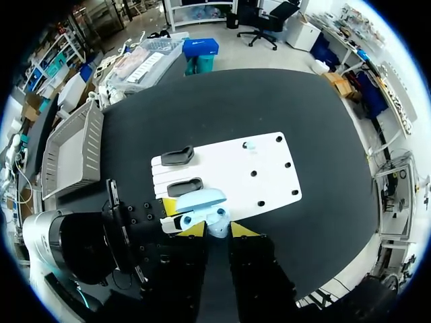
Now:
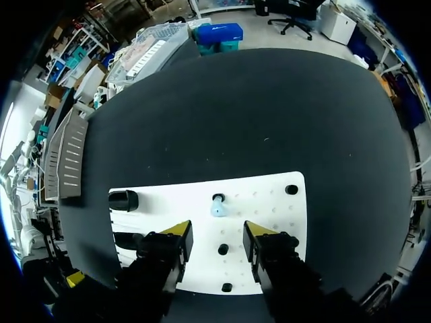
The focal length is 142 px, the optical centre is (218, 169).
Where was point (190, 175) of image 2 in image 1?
[224, 137]
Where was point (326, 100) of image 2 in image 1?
[289, 97]
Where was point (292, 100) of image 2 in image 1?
[271, 99]
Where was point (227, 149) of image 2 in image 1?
[242, 123]
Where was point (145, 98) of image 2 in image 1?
[176, 95]
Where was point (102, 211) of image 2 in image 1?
[137, 182]
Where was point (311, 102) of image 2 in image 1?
[281, 99]
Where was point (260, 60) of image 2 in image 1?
[250, 76]
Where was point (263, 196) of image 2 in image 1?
[266, 142]
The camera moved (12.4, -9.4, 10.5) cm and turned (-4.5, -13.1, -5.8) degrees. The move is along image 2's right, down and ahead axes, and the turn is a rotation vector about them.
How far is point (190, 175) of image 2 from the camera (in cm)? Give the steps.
Match in image 1: (224, 137)
Lens distortion: small
With the camera's turn undone = (224, 137) rotated by (4.5, 13.1, 5.8) degrees = (262, 126)
Disparity in x = 262 - 190 = 72 px
Pixels from centre = 262 - 218 = 44 px
Depth = (focal length * move right - pixels from centre * move ahead) / disparity = (142 * 12.4 - 44 * 10.5) / 72 = (1760.8 - 462) / 72 = 1298.8 / 72 = 18.0 cm
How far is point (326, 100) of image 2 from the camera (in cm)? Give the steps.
Match in image 1: (289, 97)
Lens distortion: too large to triangulate
Estimated depth: about 15.5 cm
